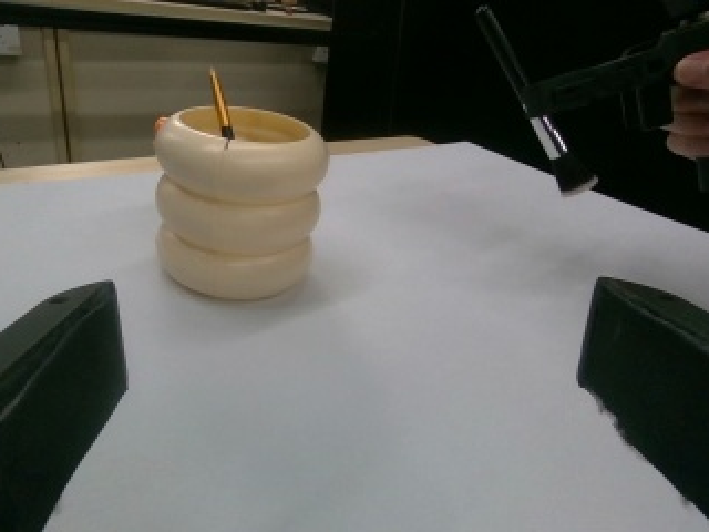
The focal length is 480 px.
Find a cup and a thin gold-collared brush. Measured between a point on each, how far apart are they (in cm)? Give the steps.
Cup: pixel (235, 187), depth ≈ 25.5 cm
Thin gold-collared brush: pixel (216, 87), depth ≈ 30.6 cm
Gap in the image plane ≈ 7.5 cm
Depth gap = 30.6 - 25.5 = 5.1 cm
Distance = √(gap in the image plane² + depth gap²) = √(7.5² + 5.1²) = 9.1 cm
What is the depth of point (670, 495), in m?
0.22
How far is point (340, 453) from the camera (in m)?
0.21
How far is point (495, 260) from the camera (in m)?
0.40
